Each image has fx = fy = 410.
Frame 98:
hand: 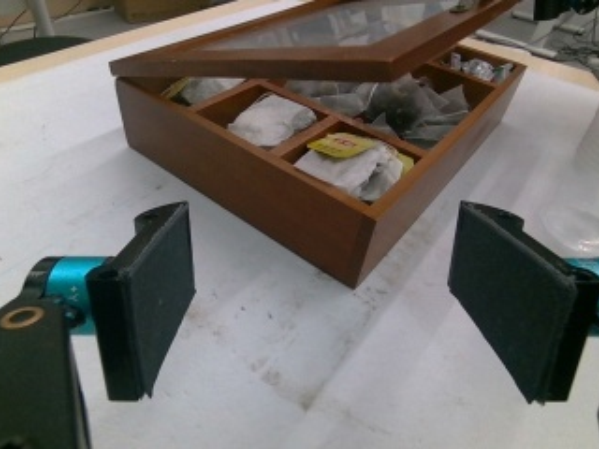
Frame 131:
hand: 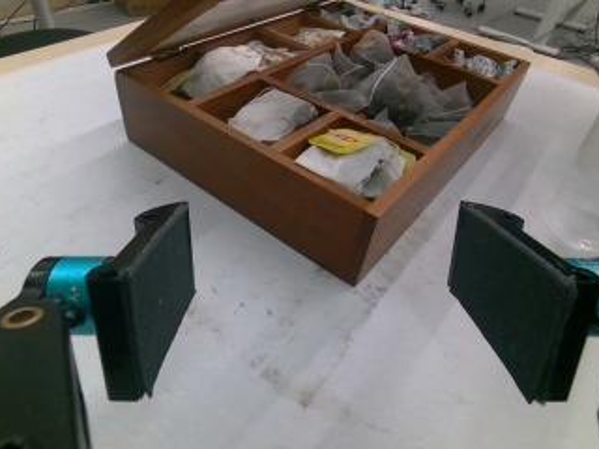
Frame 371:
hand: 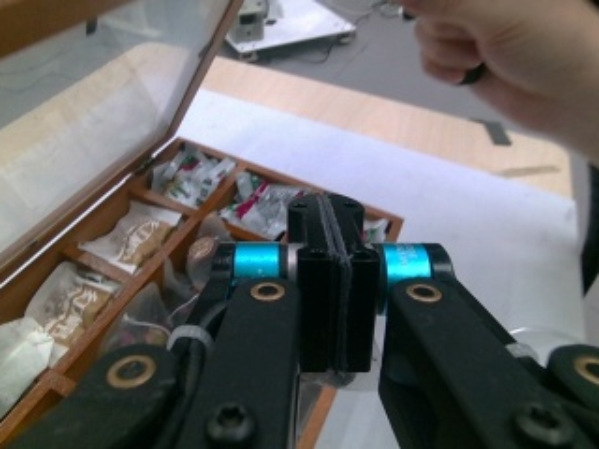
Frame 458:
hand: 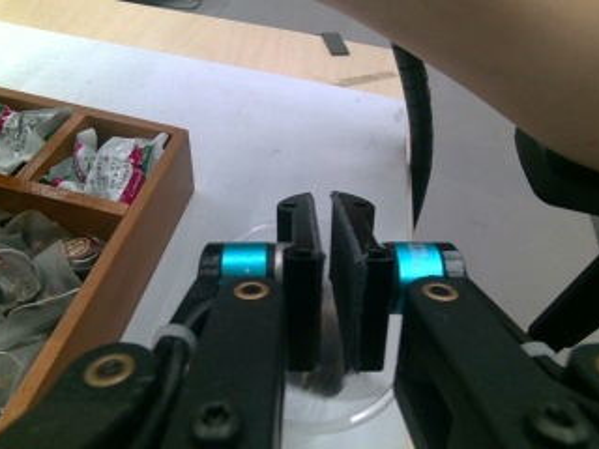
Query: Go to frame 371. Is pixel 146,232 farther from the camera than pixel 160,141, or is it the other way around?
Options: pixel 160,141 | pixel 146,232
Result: pixel 160,141
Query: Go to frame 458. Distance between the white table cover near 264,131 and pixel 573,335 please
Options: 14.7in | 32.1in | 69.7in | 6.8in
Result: 14.7in
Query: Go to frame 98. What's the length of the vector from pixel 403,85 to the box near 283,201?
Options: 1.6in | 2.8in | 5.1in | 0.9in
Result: 5.1in
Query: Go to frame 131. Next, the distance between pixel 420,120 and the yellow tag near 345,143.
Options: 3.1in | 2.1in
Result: 3.1in
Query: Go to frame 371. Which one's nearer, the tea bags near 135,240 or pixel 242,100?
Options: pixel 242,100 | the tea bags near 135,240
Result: the tea bags near 135,240
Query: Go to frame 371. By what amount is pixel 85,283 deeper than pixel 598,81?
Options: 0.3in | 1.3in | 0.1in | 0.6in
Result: 1.3in
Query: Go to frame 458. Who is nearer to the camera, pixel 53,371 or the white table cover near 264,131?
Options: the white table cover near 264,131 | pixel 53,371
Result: pixel 53,371
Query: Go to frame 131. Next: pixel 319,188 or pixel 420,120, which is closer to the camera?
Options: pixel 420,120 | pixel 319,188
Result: pixel 319,188
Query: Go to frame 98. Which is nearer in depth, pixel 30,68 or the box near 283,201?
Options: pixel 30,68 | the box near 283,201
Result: the box near 283,201
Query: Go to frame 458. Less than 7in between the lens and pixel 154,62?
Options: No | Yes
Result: No
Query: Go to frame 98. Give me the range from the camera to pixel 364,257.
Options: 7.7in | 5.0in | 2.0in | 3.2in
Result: 7.7in
